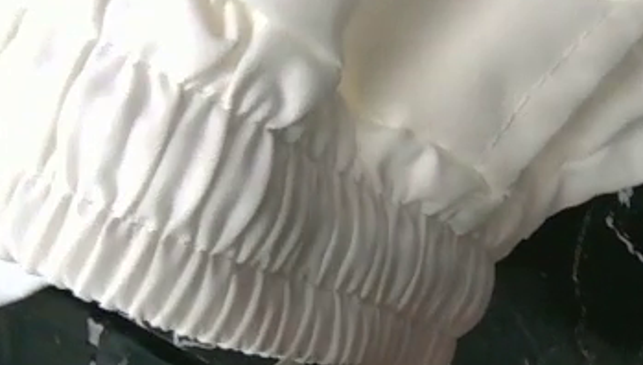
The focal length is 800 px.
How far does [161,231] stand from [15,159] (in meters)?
0.017

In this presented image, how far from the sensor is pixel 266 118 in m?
0.099

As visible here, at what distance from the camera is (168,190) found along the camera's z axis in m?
0.097

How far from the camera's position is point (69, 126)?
0.318 ft

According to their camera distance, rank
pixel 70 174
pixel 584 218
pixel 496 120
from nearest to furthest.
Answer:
pixel 70 174, pixel 496 120, pixel 584 218

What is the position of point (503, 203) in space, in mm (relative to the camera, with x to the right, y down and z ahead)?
(29, 3, 123)

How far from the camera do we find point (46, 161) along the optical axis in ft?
0.321

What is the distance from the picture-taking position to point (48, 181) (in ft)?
0.321

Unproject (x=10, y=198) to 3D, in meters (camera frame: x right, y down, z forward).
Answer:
(-0.034, 0.002, 0.099)

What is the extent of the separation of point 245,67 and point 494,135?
0.131 feet

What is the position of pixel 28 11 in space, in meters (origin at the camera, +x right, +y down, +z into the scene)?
(-0.032, -0.019, 0.100)

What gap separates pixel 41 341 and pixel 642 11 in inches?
10.90

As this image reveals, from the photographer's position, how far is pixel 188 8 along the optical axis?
9.6cm

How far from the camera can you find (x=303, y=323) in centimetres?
10.8

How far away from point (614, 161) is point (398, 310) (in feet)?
0.177

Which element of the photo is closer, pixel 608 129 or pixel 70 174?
pixel 70 174

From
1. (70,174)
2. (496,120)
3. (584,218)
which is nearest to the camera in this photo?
(70,174)

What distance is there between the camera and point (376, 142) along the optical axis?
11.0 cm

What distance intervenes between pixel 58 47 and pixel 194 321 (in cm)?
3.5

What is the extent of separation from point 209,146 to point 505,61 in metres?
0.046

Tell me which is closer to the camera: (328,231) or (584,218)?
(328,231)

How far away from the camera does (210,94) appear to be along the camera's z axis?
97 mm
